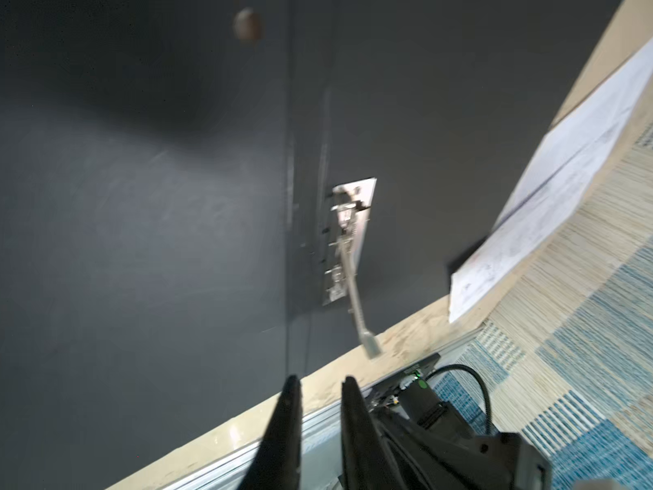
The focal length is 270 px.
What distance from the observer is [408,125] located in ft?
0.491

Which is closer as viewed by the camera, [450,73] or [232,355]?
[450,73]

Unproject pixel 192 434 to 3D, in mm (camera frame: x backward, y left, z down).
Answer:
(-227, 108, 143)

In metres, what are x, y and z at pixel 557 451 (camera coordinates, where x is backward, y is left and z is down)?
(-0.597, -0.513, 0.426)

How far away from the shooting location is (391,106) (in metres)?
0.136

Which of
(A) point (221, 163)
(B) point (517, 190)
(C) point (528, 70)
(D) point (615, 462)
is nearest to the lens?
(A) point (221, 163)

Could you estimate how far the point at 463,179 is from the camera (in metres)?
0.214

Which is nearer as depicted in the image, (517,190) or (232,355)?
(232,355)

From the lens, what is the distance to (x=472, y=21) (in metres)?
0.132

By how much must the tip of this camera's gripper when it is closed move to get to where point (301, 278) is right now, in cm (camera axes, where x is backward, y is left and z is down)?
(-8.7, 1.9, -2.9)

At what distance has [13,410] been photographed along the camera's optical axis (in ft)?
0.413

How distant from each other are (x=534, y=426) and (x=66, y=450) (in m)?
0.832

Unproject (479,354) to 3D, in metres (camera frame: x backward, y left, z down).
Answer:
(-0.709, -0.401, 0.267)

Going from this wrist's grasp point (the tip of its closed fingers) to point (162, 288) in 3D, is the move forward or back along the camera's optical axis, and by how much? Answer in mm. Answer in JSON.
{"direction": "forward", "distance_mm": 36}

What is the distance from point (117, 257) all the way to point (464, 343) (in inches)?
28.67

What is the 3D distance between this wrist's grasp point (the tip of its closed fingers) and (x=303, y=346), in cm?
14.9

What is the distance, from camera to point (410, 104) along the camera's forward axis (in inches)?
5.61

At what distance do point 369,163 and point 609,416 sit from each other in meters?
0.749

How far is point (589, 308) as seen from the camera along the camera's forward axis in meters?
0.549

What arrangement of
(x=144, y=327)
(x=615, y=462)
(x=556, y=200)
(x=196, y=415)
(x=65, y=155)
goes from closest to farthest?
(x=65, y=155), (x=144, y=327), (x=196, y=415), (x=556, y=200), (x=615, y=462)

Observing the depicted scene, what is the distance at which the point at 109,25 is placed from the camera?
0.246 ft

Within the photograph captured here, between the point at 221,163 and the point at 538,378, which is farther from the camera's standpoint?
the point at 538,378

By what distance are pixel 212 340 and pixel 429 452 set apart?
15.1 centimetres

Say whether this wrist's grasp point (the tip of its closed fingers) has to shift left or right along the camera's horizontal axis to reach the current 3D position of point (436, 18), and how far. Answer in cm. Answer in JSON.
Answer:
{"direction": "right", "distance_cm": 4.8}

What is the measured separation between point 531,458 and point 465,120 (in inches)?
8.06

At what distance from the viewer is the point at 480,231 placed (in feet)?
0.971
